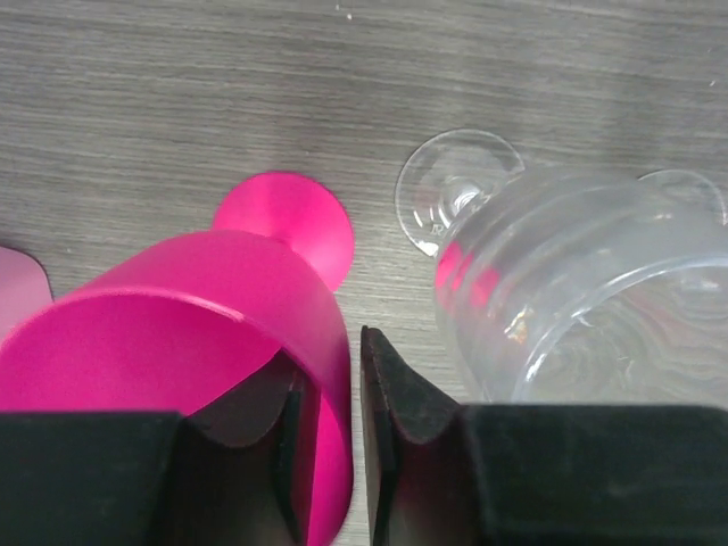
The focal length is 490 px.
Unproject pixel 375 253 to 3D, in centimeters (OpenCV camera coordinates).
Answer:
(0.6, -1.1, 26.1)

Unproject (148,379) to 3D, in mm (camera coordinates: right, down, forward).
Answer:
(-70, 35, 157)

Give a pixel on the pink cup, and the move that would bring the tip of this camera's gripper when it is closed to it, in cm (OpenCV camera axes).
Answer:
[206, 296], offset (-2.1, -1.4, -5.7)

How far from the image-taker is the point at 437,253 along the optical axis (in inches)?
10.13

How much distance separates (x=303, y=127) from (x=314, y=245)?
57 millimetres

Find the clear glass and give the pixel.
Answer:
(637, 296)

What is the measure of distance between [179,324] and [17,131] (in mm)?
153

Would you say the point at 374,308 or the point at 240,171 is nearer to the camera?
the point at 240,171

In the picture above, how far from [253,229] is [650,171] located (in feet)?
0.658

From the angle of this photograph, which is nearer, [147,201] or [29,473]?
[29,473]

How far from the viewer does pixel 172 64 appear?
226 millimetres

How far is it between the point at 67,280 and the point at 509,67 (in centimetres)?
25.3

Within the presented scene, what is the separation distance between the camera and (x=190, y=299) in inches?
3.60

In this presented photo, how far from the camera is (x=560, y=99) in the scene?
23.7 cm

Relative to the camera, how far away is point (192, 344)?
169 mm

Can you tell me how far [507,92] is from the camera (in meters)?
0.236

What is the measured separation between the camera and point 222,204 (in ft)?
0.816

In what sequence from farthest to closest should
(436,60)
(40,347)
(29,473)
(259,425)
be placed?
(436,60)
(40,347)
(259,425)
(29,473)

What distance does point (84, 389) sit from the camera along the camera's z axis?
0.135 metres
